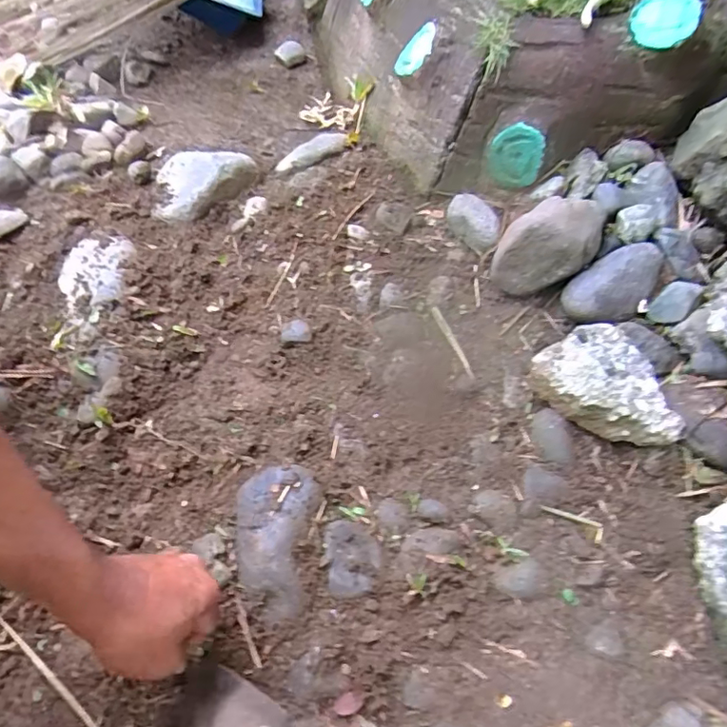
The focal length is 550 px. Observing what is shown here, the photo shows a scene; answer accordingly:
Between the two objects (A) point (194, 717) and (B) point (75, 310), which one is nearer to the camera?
(A) point (194, 717)

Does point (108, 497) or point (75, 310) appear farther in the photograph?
point (75, 310)

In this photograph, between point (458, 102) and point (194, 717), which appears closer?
point (194, 717)

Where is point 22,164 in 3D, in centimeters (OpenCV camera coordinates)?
(-43.6, -25.5, 70.4)

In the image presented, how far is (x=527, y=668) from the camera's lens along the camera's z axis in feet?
1.494

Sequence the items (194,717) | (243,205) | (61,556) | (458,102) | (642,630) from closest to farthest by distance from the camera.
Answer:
(61,556), (194,717), (642,630), (458,102), (243,205)

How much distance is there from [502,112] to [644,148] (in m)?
0.185

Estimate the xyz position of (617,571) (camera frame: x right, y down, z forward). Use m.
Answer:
(0.227, 0.186, 0.493)

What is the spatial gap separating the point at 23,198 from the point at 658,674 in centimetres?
84.7

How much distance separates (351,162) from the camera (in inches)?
29.27

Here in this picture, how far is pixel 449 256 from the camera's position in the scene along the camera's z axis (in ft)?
2.184

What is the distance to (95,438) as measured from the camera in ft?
1.734

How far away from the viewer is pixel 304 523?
1.558 feet

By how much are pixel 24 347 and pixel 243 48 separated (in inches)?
26.32

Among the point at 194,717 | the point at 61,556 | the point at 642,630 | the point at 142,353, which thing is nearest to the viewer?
the point at 61,556

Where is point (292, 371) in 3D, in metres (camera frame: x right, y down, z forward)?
(-0.075, 0.009, 0.585)

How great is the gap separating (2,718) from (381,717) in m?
0.294

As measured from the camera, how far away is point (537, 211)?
587 mm

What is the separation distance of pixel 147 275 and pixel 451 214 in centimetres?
36.1

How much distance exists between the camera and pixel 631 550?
19.69 inches

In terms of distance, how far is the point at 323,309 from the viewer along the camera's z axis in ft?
2.047

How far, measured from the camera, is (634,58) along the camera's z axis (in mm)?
627

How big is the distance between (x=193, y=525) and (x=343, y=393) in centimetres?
19.0
